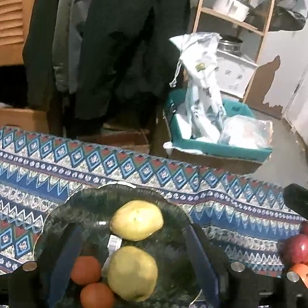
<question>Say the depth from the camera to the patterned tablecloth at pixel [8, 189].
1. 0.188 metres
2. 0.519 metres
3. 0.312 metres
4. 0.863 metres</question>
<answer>3. 0.312 metres</answer>
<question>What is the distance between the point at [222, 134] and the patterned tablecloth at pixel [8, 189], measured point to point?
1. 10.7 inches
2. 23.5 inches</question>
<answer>2. 23.5 inches</answer>
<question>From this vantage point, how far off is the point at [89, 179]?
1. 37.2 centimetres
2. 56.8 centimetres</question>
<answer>1. 37.2 centimetres</answer>
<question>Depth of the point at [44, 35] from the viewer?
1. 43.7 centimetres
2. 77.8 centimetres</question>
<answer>1. 43.7 centimetres</answer>
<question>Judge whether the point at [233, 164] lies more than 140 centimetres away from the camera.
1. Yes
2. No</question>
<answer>2. No</answer>
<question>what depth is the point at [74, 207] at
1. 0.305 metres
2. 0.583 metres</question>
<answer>1. 0.305 metres</answer>
